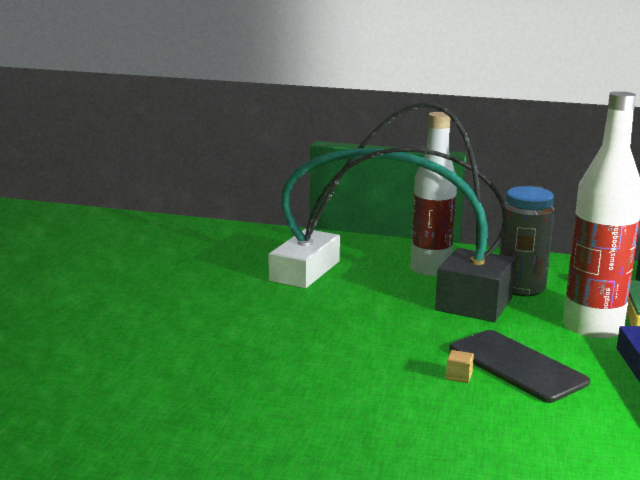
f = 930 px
Can you measure the block near (459, 366) to the phone near (522, 366)?
=> 8.1 centimetres
Would you say pixel (602, 228) is behind the bottle near (433, 204), depth-wise, from the camera's view?
=> no
Pixel (602, 228) is how far from the bottle near (433, 204)?
=> 26.5 centimetres
i need the depth for pixel (328, 113)
=> 516.1 centimetres
Let me know the depth of the phone near (522, 366).
=> 107.3 centimetres
What's the 3D distance pixel (514, 368) to pixel (527, 222)?
=> 24.4 centimetres
I want to know how far pixel (12, 367) is from the camera.
=> 107.5 centimetres
